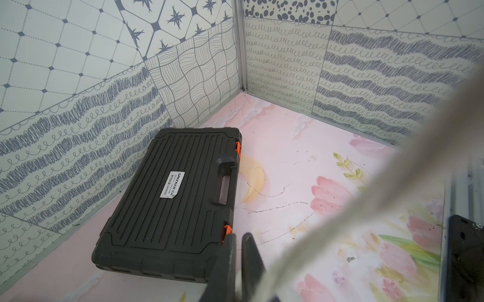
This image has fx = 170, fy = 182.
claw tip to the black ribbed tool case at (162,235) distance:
32 centimetres.
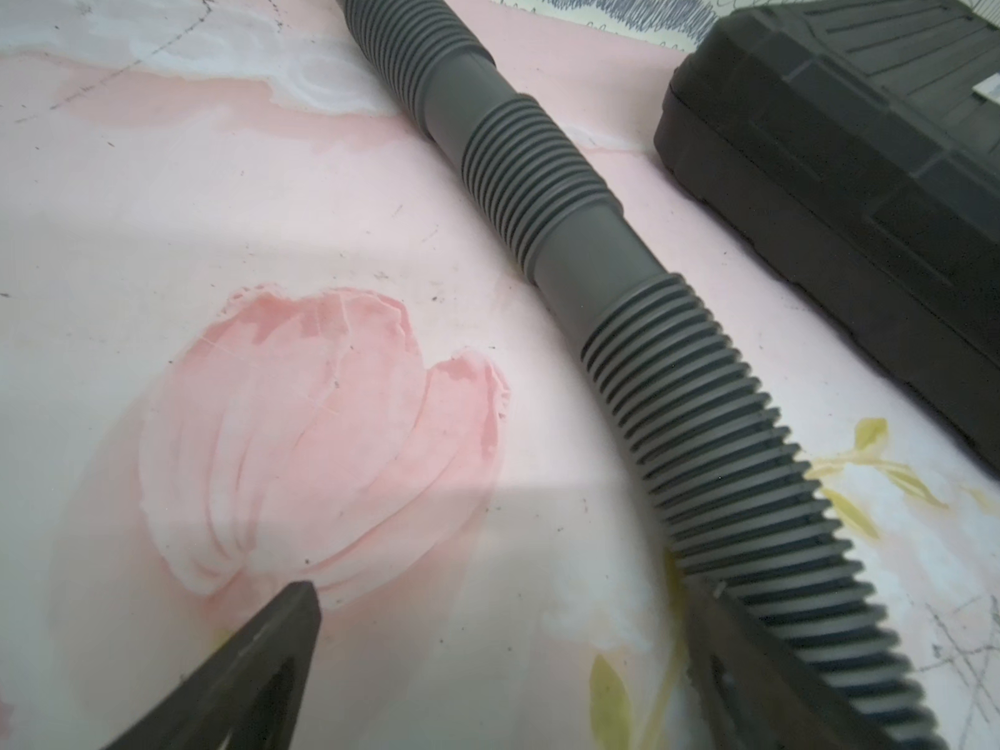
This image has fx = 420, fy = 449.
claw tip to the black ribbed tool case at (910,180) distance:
22 centimetres.
